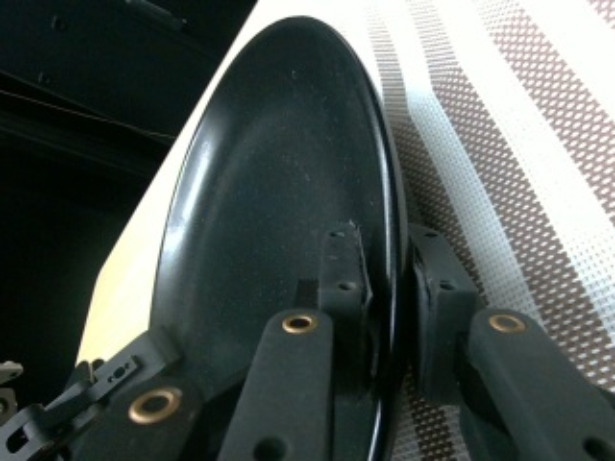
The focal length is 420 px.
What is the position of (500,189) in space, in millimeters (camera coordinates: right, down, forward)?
(55, -12, 114)

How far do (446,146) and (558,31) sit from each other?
4.4 centimetres

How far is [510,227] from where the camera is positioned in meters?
0.109

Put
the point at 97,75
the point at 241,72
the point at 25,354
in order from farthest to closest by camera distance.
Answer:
the point at 97,75 > the point at 25,354 > the point at 241,72

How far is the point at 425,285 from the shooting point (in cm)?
8.0

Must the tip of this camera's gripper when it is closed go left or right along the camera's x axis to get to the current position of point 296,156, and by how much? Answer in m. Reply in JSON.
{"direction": "left", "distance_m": 0.023}

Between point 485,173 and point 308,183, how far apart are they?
7.9 centimetres

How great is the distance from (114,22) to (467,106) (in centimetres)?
188.2

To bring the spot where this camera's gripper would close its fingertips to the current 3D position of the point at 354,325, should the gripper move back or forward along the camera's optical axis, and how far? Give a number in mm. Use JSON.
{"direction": "back", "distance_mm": 35}

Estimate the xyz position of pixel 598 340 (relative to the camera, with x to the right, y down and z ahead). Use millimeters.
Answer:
(63, 24, 84)

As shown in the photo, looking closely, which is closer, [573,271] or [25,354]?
[573,271]

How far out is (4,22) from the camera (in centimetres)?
158.4

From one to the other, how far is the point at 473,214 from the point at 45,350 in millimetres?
1698

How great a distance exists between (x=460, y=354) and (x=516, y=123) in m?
0.076

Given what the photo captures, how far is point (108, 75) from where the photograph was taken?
1.681 m

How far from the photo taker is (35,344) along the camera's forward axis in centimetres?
146.9

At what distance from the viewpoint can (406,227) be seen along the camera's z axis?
9.0 cm

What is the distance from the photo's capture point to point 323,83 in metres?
0.171

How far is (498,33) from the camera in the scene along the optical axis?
12.9cm

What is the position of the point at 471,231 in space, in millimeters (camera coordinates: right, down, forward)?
(48, 0, 119)

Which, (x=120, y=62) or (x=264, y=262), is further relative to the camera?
(x=120, y=62)

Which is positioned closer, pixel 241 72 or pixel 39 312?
pixel 241 72

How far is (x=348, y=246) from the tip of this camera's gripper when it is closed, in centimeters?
1.8

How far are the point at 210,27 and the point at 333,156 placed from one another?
6.080ft

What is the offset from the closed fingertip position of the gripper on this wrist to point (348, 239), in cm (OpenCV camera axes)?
(-0.8, -0.6, -1.1)

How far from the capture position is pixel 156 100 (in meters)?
1.750

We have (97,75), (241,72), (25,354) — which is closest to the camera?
(241,72)
